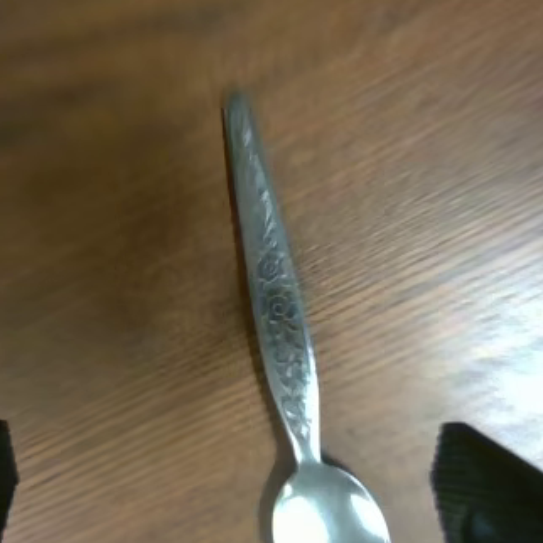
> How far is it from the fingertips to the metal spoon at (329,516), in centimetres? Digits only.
6.0
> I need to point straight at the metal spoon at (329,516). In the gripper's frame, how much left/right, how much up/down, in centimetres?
2.8 to the right; 4.7 down
